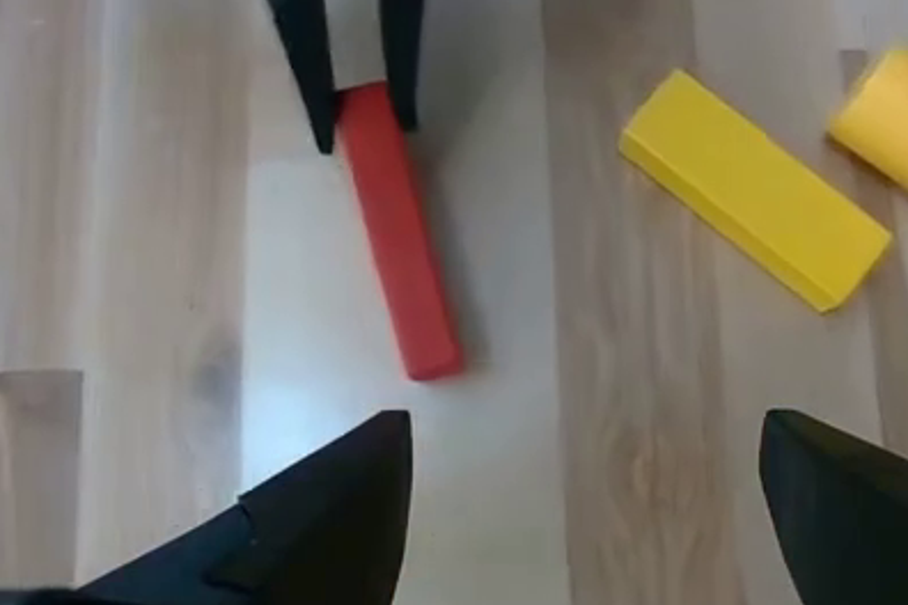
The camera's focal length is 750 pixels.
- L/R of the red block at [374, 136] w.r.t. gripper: Left.
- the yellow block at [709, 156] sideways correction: Right: 4 centimeters.
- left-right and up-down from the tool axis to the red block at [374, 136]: Left: 5 centimeters / up: 4 centimeters.
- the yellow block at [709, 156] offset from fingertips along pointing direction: 11 centimeters.
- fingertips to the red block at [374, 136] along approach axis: 10 centimeters.
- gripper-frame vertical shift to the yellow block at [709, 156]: Up: 3 centimeters.
